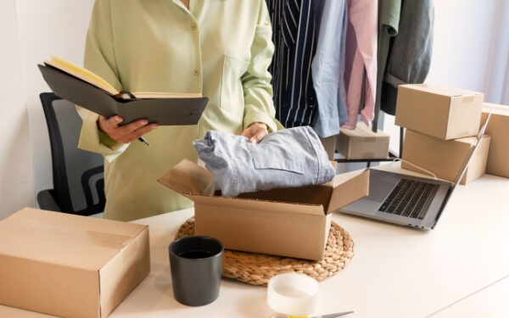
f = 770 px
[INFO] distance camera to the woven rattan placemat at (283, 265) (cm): 133
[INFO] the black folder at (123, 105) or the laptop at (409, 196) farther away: laptop
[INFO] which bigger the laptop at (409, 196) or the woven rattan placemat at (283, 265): laptop
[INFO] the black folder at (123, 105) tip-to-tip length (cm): 28
